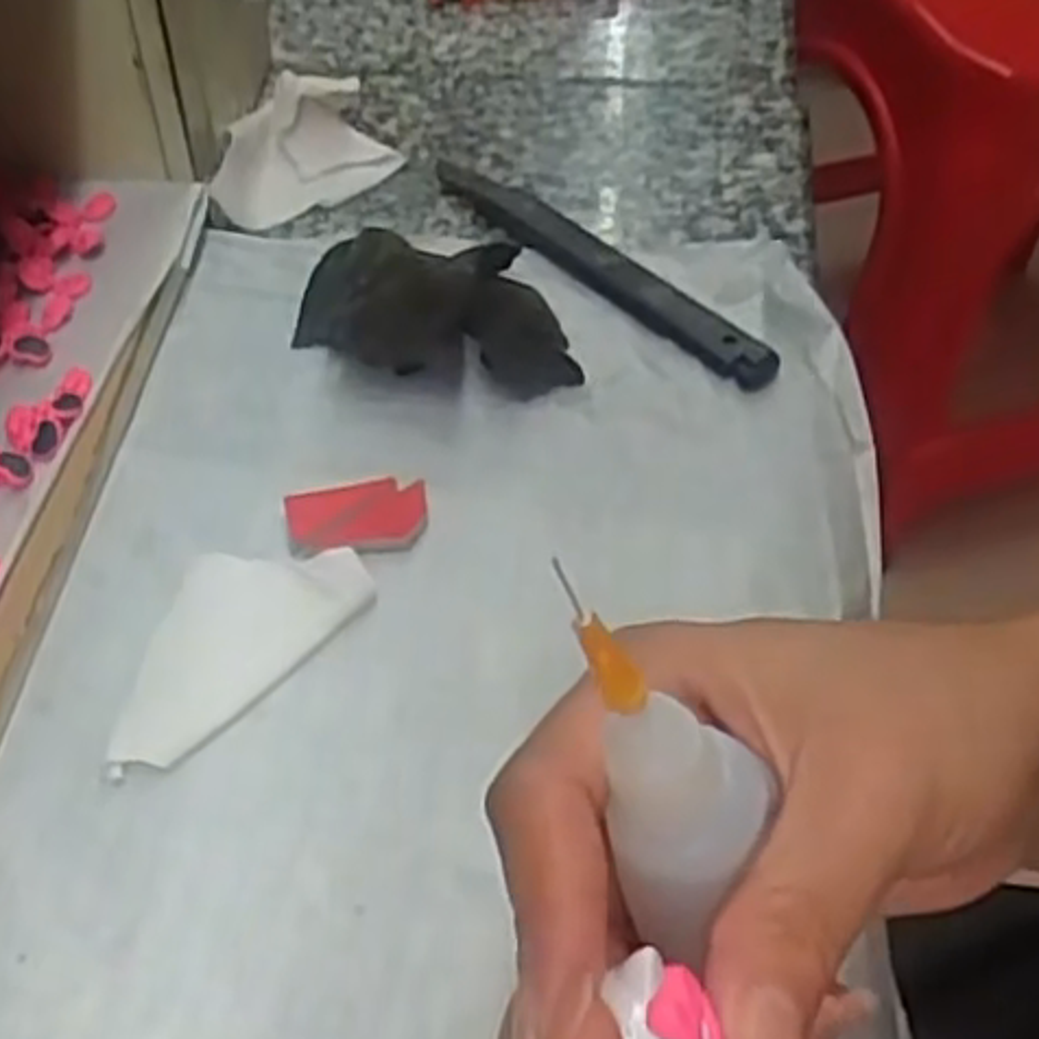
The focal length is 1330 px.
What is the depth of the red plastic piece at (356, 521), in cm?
37.5
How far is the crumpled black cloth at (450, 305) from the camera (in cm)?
40.4
